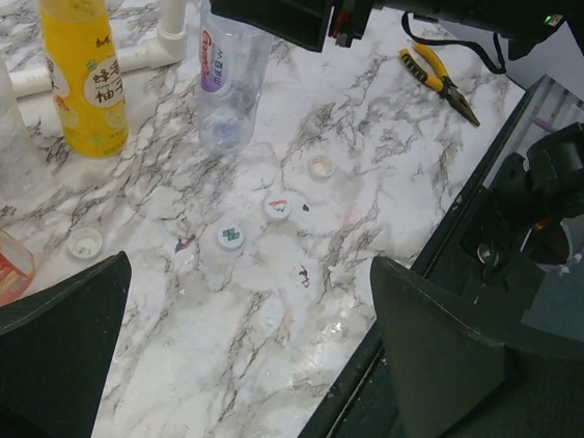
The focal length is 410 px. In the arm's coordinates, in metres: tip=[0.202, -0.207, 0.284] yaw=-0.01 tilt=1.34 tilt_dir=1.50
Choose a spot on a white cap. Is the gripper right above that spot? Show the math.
White cap: pixel (85, 240)
Going straight down, the gripper lands at: (193, 357)
Offset right in the image ≈ -0.114 m
Offset up in the image ≈ 0.107 m
Image right, in the arm's axes = (cos(yaw), sin(yaw)) = (cos(-0.01), sin(-0.01)) = (1.000, -0.010)
Image up, in the arm's axes = (-sin(yaw), cos(yaw)) = (0.010, 1.000)
Move = offset right × image right + offset up × image up = -0.114 × (1.000, -0.010) + 0.107 × (0.010, 1.000) = (-0.113, 0.108) m
Target = tip + move = (0.202, -0.207) + (-0.113, 0.108) = (0.089, -0.099) m
Distance to move = √((-0.113)² + 0.108²) = 0.156 m
Lined up (within 0.02 m)? 0.156 ≥ 0.02, so no
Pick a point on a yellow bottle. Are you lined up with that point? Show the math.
Yellow bottle: pixel (81, 57)
Going straight down, the gripper lands at: (193, 357)
Offset right in the image ≈ -0.114 m
Offset up in the image ≈ 0.203 m
Image right, in the arm's axes = (cos(yaw), sin(yaw)) = (cos(-0.01), sin(-0.01)) = (1.000, -0.010)
Image up, in the arm's axes = (-sin(yaw), cos(yaw)) = (0.010, 1.000)
Move = offset right × image right + offset up × image up = -0.114 × (1.000, -0.010) + 0.203 × (0.010, 1.000) = (-0.112, 0.204) m
Target = tip + move = (0.202, -0.207) + (-0.112, 0.204) = (0.090, -0.003) m
Distance to move = √((-0.112)² + 0.204²) = 0.233 m
Lined up (within 0.02 m)? 0.233 ≥ 0.02, so no
